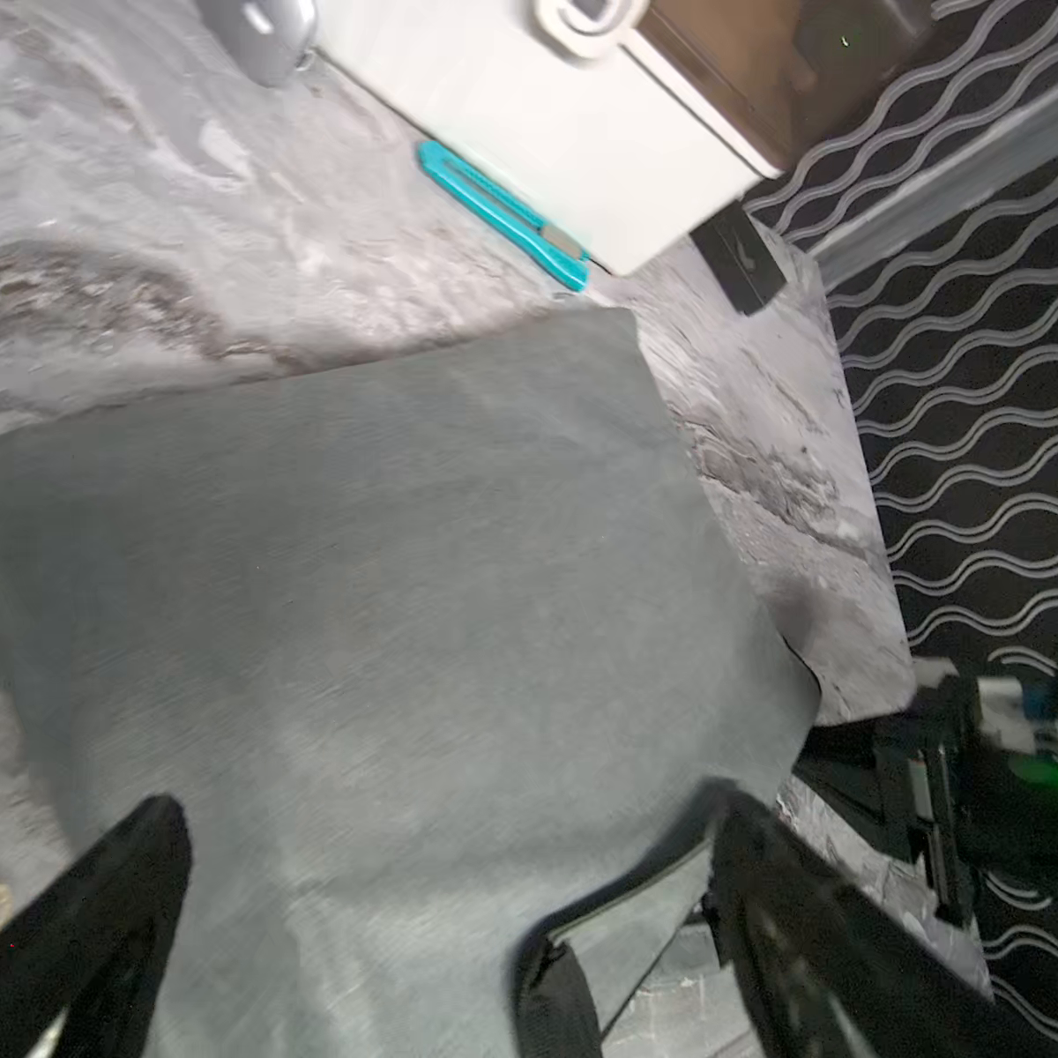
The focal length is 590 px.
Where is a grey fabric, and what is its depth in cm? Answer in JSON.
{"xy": [374, 604], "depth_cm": 24.7}
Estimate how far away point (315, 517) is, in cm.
25.5
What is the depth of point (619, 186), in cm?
38.7
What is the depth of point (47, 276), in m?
0.250
